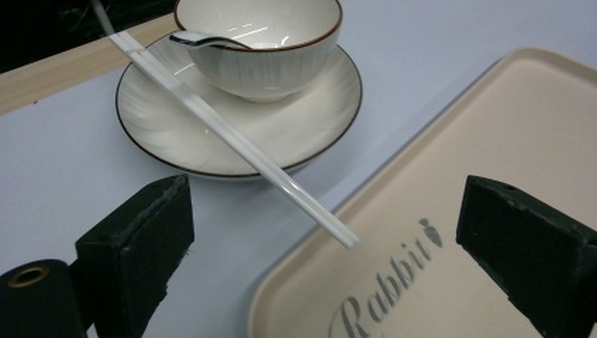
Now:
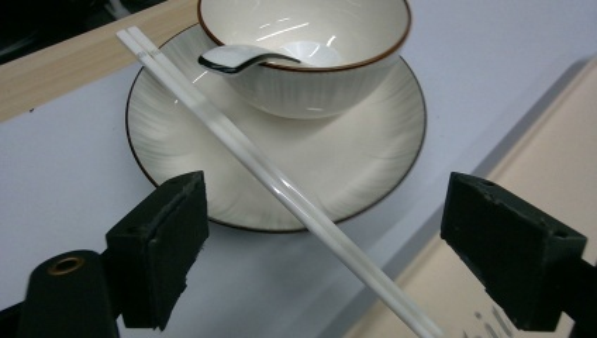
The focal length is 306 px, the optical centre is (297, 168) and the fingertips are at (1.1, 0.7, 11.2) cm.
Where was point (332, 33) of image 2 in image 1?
[285, 33]
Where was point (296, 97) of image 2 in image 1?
[251, 76]
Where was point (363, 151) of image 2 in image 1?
[315, 125]
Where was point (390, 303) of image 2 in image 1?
[330, 230]
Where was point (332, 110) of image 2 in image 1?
[285, 89]
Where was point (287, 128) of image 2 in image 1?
[255, 110]
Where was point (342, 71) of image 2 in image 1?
[283, 51]
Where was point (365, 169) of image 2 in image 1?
[314, 139]
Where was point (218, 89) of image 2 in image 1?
[197, 82]
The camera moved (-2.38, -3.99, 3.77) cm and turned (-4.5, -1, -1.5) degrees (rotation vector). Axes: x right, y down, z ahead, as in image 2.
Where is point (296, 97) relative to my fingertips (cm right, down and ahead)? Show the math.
Same point in image 1: (251, 76)
Lens distortion: small
Without the rotation = (251, 76) rotated by (4.5, 1, 1.5) degrees = (258, 48)
Parallax in y = 48 - 97 = -49 px
Pixels from centre = 48 - 168 = -120 px
Depth = (focal length × move down - pixels from centre × move ahead) / parallax = (306 × (-3.99) - (-120) × 3.77) / (-49) = (-1220.94 - (-452.4)) / (-49) = -768.54 / (-49) = 15.7 cm
Right of the camera = (x - centre x) × depth / focal length = (296 - 297) × 15.7 / 306 = -0.1 cm
Down from the camera = (y - centre y) × depth / focal length = (97 - 168) × 15.7 / 306 = -3.6 cm
Offset = (right, down, depth) - fingertips = (-0.1, -3.6, 15.7) - (1.1, 0.7, 11.2) = (-1.2, -4.3, 4.5) cm
Between the fingers? no
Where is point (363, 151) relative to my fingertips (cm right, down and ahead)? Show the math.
Same point in image 1: (315, 125)
Lens distortion: small
Without the rotation = (315, 125) rotated by (4.5, 1, 1.5) degrees = (322, 101)
Parallax in y = 101 - 151 = -50 px
Pixels from centre = 101 - 168 = -67 px
Depth = (focal length × move down - pixels from centre × move ahead) / parallax = (306 × (-3.99) - (-67) × 3.77) / (-50) = (-1220.94 - (-252.59)) / (-50) = -968.35 / (-50) = 19.4 cm
Right of the camera = (x - centre x) × depth / focal length = (363 - 297) × 19.4 / 306 = 4.2 cm
Down from the camera = (y - centre y) × depth / focal length = (151 - 168) × 19.4 / 306 = -1.1 cm
Offset = (right, down, depth) - fingertips = (4.2, -1.1, 19.4) - (1.1, 0.7, 11.2) = (3.1, -1.8, 8.2) cm
Between the fingers? no
